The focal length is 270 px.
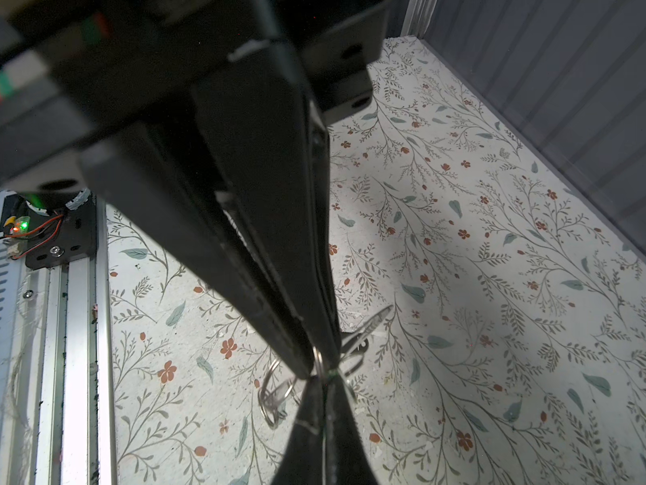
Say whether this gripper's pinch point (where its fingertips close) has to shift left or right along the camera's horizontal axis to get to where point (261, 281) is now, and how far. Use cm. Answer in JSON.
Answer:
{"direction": "left", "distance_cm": 1.7}

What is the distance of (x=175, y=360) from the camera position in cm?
29.7

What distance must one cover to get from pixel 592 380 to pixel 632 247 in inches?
9.59

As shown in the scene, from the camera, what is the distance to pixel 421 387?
0.991 ft

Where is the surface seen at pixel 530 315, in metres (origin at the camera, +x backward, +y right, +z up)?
(-0.350, 0.268, -0.088)

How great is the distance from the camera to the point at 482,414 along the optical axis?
0.964 feet

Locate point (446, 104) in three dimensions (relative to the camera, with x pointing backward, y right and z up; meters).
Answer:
(-0.550, 0.255, 0.267)

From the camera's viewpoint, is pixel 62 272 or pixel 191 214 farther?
pixel 62 272

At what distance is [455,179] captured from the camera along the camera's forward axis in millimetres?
453

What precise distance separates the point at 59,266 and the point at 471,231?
1.809 ft

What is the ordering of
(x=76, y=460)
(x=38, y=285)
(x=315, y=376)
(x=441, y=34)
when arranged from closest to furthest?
(x=315, y=376) < (x=76, y=460) < (x=38, y=285) < (x=441, y=34)

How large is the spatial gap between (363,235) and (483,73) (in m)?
0.499

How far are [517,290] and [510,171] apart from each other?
217mm

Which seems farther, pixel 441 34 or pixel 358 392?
pixel 441 34

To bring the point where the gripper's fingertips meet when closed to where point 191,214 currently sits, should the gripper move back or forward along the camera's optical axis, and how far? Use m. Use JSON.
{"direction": "back", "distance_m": 0.035}

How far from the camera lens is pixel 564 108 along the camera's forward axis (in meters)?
0.474

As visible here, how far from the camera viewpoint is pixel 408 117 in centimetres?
52.1

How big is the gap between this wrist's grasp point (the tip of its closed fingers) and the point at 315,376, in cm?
0.9

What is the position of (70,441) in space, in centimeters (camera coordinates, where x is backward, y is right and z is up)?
(-26.1, -23.6, -17.4)

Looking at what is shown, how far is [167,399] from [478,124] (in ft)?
2.102

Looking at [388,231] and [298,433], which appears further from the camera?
[388,231]

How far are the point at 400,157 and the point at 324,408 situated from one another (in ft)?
1.482

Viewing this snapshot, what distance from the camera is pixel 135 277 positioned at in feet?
1.103

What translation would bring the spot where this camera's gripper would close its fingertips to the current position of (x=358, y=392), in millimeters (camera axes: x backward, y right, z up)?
(-200, 38, -102)

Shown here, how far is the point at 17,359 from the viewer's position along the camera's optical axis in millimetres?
286

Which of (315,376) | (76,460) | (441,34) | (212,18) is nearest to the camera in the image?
(212,18)

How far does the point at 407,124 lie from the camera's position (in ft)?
1.680
